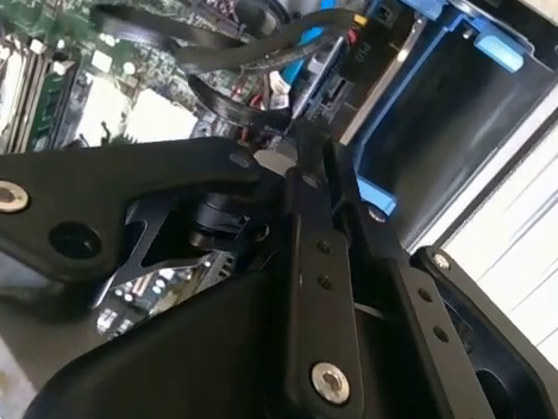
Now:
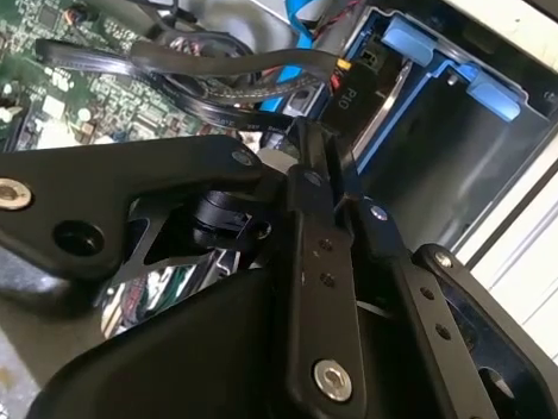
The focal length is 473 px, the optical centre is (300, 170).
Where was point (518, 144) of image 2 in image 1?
[526, 96]
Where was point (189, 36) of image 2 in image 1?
out of view
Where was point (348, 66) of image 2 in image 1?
[364, 21]
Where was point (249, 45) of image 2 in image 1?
[281, 2]
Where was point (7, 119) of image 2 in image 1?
[61, 72]
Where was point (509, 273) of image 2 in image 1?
[533, 228]
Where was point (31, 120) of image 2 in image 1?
[82, 74]
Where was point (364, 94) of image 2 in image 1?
[378, 47]
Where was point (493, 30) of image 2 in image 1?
out of view
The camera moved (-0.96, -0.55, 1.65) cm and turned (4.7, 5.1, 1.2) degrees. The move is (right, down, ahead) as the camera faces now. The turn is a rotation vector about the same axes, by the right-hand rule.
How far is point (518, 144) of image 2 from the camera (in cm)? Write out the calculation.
In image 1: (526, 96)
Lens distortion: small
Without the rotation = (526, 96) rotated by (-4.7, -5.1, -1.2) degrees = (473, 133)
Disparity in x = 473 - 518 = -45 px
Pixels from centre = 473 - 300 = 173 px
Depth = (focal length · move right - pixels from centre · move ahead) / disparity = (473 · (-0.96) - 173 · 1.65) / (-45) = (-454.08 - 285.45) / (-45) = -739.53 / (-45) = 16.4 cm
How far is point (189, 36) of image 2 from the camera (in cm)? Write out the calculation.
In image 1: out of view, so can't triangulate
Estimated depth ≈ 28.2 cm
